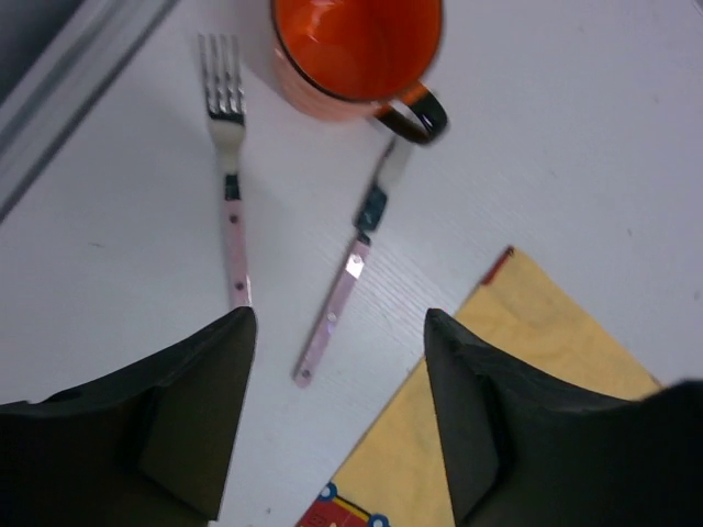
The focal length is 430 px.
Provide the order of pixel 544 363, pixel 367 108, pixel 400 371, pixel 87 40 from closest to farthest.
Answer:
pixel 367 108 → pixel 87 40 → pixel 400 371 → pixel 544 363

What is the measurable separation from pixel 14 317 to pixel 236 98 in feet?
0.667

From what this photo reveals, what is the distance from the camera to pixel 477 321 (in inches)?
13.43

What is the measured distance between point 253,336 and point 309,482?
23.1cm

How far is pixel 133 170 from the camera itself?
0.276m

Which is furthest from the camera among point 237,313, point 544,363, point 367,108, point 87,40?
point 544,363

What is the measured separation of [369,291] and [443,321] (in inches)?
7.62

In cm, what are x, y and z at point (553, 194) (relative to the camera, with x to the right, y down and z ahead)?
(15.8, -5.9, 33.9)

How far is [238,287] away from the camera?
0.978ft

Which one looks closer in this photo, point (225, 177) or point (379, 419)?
point (225, 177)

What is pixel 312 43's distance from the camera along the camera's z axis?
11.12 inches

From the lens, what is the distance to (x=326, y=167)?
0.300m

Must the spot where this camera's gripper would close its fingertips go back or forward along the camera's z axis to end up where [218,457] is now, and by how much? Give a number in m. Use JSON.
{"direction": "back", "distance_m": 0.038}

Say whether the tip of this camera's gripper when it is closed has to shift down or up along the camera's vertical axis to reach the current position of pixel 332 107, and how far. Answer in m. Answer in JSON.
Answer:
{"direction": "up", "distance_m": 0.106}

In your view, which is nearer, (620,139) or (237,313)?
(237,313)

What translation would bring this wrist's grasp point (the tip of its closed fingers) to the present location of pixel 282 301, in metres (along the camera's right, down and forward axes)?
(-0.045, 0.007, 0.158)

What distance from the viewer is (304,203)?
0.301 metres

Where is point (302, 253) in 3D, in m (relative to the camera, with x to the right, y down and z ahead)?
(-0.037, -0.012, 0.306)

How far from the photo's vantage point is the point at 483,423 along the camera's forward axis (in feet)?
0.268

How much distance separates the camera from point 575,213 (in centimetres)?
34.5

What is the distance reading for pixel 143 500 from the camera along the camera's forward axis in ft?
0.246

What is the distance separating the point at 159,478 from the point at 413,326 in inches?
10.43

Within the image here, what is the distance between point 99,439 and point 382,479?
1.066 ft

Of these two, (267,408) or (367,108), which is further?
(267,408)

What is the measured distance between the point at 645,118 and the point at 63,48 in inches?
16.77

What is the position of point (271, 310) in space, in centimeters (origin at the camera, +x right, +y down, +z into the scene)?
(-5.9, 2.9, 30.7)

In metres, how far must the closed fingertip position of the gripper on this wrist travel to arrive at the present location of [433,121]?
0.146
